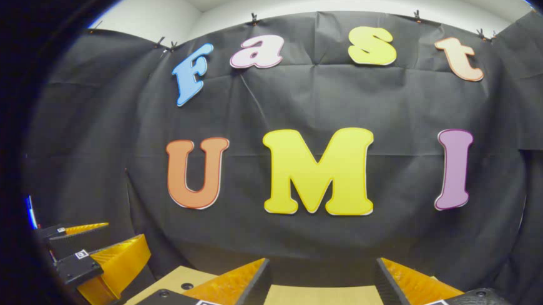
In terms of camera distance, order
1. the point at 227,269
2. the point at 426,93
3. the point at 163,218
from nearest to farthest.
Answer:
1. the point at 426,93
2. the point at 227,269
3. the point at 163,218

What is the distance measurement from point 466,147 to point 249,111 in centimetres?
76.4

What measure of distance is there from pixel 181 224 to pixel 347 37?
1076mm

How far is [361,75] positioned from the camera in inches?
24.83

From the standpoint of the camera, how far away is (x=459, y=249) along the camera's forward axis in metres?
0.408

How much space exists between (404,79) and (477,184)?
496mm

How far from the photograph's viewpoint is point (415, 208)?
0.485 metres

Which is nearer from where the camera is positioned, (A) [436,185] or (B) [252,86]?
(A) [436,185]

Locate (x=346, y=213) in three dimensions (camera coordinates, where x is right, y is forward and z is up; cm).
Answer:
(22.0, 55.6, -20.1)

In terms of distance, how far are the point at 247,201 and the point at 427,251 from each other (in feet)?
2.132

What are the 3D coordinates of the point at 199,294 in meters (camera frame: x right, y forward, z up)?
(-0.047, 0.083, -0.083)

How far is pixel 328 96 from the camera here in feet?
2.132

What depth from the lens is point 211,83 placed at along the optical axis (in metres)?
0.831

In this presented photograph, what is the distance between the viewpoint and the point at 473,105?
1.491 feet

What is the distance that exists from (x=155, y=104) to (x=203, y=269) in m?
0.881

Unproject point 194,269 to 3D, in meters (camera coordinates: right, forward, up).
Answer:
(-0.379, 0.727, -0.546)

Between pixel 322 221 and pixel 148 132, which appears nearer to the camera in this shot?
pixel 322 221

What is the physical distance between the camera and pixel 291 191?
2.073ft

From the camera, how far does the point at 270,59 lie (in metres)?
0.759

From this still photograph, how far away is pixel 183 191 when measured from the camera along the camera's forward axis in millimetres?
765

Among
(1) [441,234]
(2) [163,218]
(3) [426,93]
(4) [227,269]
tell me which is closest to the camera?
(1) [441,234]

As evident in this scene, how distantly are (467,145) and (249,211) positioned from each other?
2.579 ft

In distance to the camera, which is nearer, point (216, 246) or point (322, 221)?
point (322, 221)
